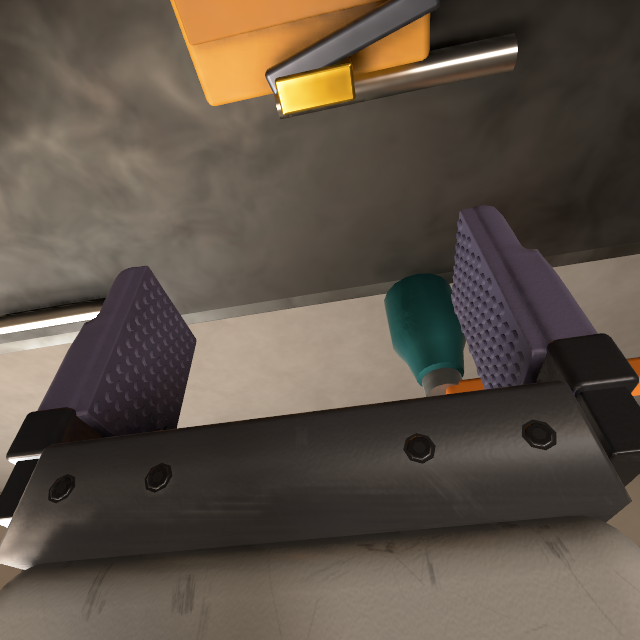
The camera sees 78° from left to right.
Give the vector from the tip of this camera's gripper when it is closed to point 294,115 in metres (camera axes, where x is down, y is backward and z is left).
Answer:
(-0.133, -0.149, 0.015)

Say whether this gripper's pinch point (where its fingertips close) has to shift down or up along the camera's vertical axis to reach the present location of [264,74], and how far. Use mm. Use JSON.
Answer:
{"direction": "up", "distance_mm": 136}

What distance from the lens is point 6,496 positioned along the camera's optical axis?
77 mm

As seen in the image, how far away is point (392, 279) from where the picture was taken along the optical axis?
41.9 cm

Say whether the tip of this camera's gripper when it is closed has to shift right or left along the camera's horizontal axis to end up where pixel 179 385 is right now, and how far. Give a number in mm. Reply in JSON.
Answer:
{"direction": "left", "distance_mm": 43}

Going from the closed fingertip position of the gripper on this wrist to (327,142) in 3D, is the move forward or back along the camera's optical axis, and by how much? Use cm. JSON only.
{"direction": "forward", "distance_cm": 18.1}

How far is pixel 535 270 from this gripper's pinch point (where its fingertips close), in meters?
0.07

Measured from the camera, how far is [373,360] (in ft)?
6.33

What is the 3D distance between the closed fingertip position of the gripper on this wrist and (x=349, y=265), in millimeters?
278

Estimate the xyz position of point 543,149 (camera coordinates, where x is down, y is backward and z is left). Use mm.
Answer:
(-139, -321, -183)

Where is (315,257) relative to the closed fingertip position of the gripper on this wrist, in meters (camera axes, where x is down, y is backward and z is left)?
(-0.051, -0.263, 0.001)

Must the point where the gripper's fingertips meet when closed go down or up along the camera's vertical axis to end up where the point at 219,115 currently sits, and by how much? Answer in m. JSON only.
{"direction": "up", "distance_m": 0.141}

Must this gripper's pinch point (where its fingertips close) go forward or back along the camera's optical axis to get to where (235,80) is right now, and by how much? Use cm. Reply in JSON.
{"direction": "forward", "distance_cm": 10.7}

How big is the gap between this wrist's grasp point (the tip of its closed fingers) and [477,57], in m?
0.23

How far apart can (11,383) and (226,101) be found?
2.32m

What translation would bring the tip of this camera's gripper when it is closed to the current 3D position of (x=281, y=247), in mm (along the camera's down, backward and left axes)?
(-59, -253, 34)

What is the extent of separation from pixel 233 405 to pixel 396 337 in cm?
193.7

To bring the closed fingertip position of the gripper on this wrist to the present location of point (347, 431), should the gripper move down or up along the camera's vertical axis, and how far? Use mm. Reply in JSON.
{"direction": "down", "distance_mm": 31}

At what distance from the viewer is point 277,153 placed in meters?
0.32

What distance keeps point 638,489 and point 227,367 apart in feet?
9.75
